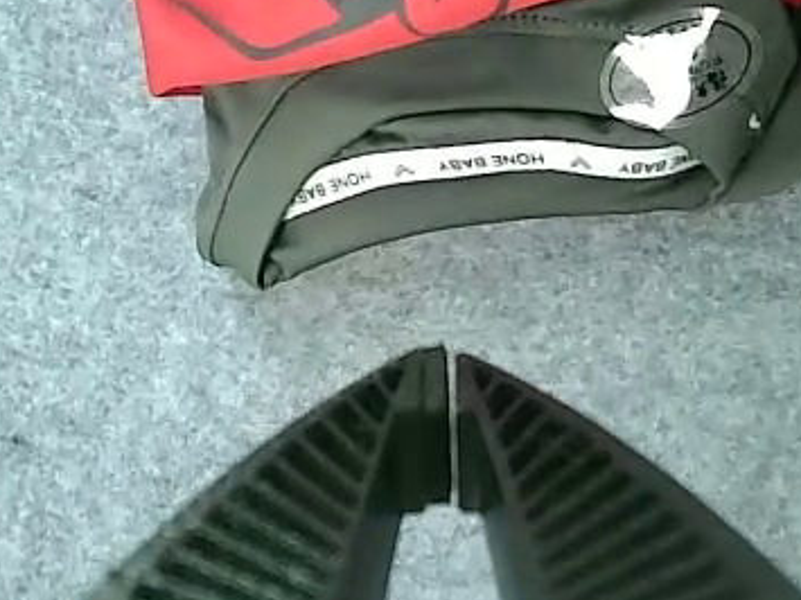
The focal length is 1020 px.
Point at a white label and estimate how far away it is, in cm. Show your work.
Pixel: (344, 179)
Edges: (298, 190), (681, 147)
Size in pixels = √((681 − 298)² + (190 − 147)²) = 385 px
Actual size ≈ 9.7 cm
Distance = focal length × actual size / size in pixels = 1020 × 9.7 / 385 = 25.7 cm
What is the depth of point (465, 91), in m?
0.243
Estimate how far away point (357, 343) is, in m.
0.292
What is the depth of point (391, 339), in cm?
28.9
